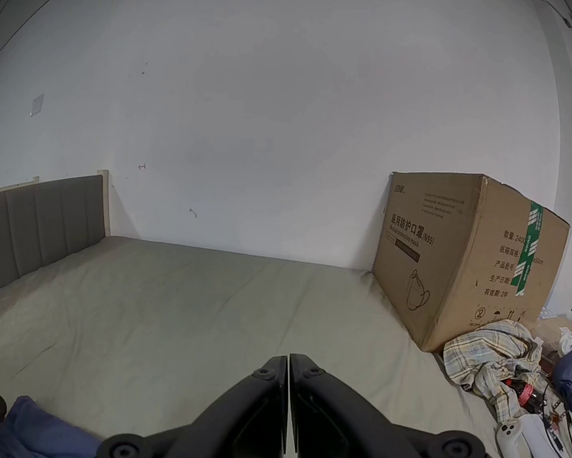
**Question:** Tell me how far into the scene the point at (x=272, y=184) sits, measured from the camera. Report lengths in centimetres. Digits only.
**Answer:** 106.2

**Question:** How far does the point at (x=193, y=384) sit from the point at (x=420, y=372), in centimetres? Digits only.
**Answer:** 52.2

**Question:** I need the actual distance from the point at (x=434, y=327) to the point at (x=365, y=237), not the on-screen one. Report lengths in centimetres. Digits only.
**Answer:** 62.4

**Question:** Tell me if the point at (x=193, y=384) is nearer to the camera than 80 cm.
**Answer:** yes

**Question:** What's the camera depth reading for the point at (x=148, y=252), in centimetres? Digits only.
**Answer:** 96.8

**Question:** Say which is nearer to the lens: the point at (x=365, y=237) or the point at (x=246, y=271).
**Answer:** point at (x=246, y=271)

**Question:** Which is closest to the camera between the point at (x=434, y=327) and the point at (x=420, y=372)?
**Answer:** point at (x=420, y=372)

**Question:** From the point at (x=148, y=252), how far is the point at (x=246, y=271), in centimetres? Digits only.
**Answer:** 49.5

